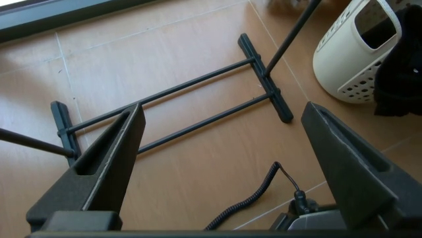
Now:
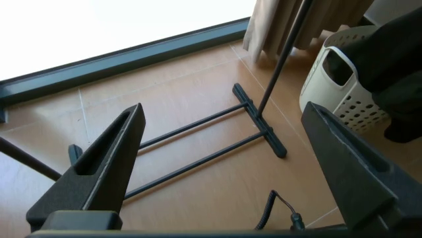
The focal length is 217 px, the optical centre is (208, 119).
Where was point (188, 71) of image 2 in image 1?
[188, 16]
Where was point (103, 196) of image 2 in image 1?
on the gripper
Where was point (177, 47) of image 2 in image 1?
out of view
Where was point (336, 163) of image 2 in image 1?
on the gripper
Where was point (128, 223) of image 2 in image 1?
hidden
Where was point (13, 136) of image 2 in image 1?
out of view
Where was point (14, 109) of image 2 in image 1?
out of view
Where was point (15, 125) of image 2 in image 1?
out of view
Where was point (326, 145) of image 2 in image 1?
on the gripper
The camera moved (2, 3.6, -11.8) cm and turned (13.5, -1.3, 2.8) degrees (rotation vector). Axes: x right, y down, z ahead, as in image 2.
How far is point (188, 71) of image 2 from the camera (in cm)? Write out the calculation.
Match in image 1: (188, 16)
Lens distortion: small
With the camera's turn undone = (188, 16) rotated by (-13.5, 1.3, -2.8) degrees = (191, 74)
Parallax in x = 191 - 188 = 3 px, too small to triangulate
Estimated depth ≈ 85.7 cm
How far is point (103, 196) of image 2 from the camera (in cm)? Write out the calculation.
Match in image 1: it moves with the camera, so can't triangulate
Estimated depth ≈ 11.9 cm
